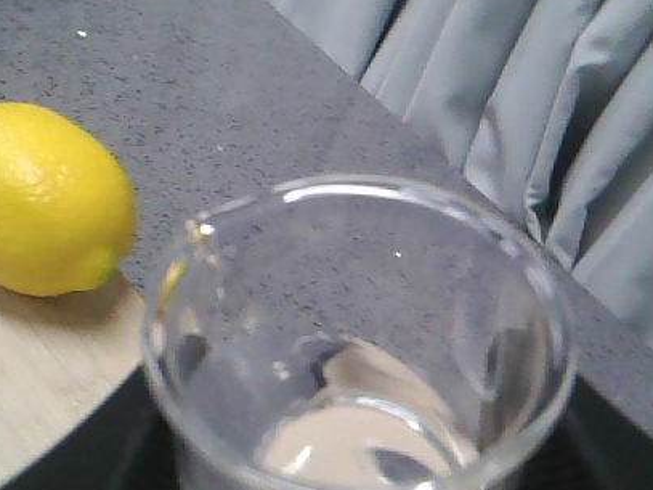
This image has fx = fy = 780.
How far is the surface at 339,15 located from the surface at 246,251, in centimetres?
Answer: The distance is about 57.1 centimetres.
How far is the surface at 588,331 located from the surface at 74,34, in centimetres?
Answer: The distance is about 38.7 centimetres.
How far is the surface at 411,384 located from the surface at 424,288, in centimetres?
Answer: The distance is about 2.2 centimetres.
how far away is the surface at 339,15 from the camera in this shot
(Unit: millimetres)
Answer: Approximately 643 millimetres.
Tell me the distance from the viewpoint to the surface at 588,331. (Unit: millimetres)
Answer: The surface at 588,331 sits about 518 millimetres away.
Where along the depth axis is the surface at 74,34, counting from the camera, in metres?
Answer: About 0.509 metres from the camera.
